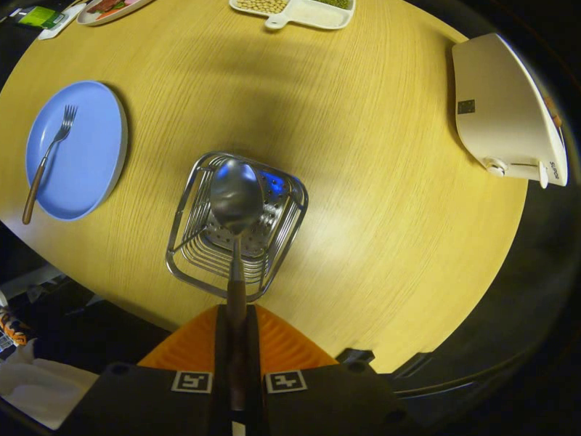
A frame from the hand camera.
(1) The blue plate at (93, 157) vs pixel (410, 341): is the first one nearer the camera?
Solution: yes
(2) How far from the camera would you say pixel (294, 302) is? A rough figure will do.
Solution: Roughly 27 cm from the viewpoint.
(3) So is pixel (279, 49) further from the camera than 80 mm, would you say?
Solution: yes
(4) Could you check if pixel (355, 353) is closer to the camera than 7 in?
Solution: no
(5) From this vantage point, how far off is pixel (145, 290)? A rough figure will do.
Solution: 26 cm from the camera.
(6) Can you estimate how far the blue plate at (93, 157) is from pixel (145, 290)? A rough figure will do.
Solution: Roughly 22 cm in a straight line.
